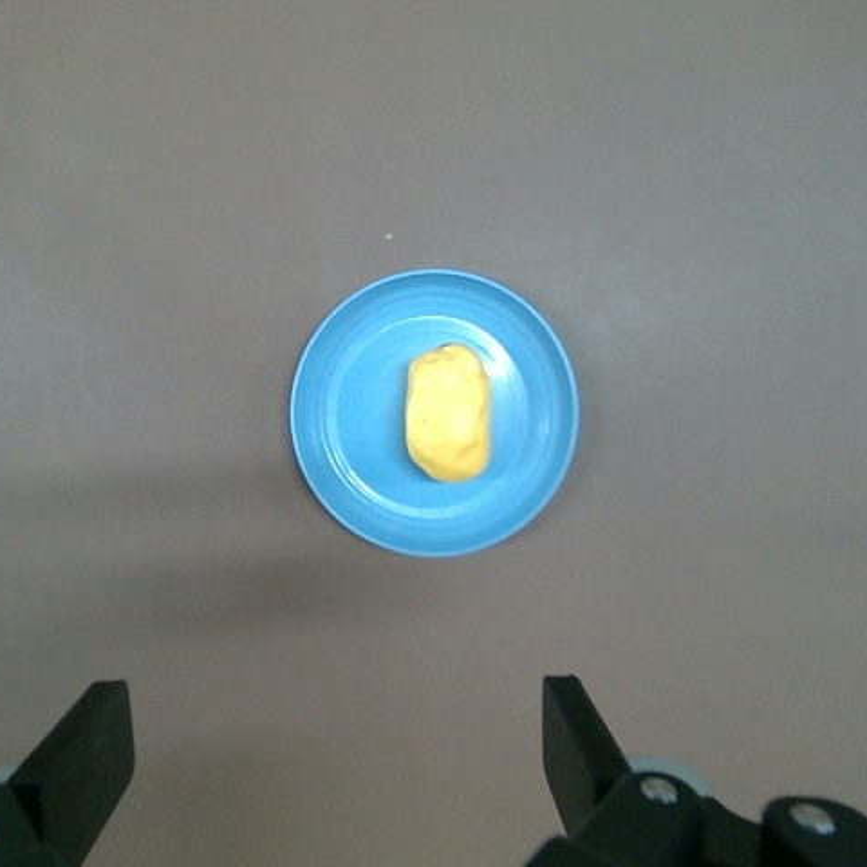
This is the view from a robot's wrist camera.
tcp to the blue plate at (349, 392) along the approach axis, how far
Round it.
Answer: 34cm
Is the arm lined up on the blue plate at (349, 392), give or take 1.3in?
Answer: Nope
